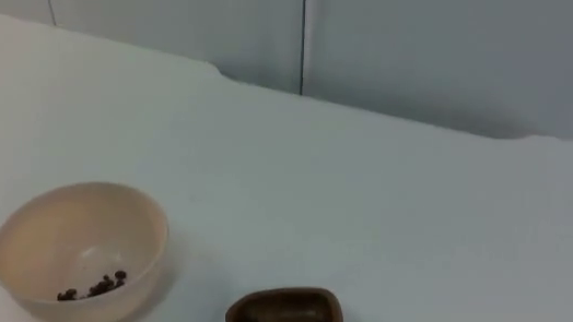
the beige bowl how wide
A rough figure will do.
14 centimeters
